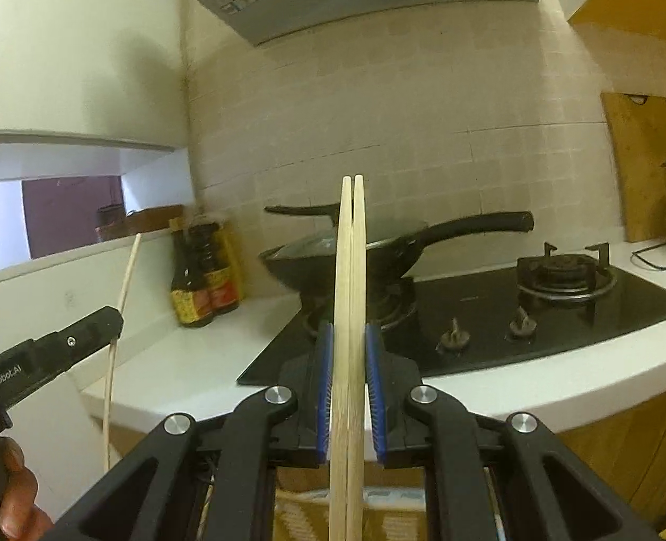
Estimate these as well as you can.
What depth does the camera see the surface at column 584, row 260 at in cm? Leave out the unit.
=> 46.9
At what distance from the camera does the surface at column 132, row 322 appear in cm? Leave out the unit.
=> 64.7
What is the Euclidean distance between the surface at column 132, row 322 and the surface at column 395, row 274 in cm? Leave out the unit.
=> 59.1
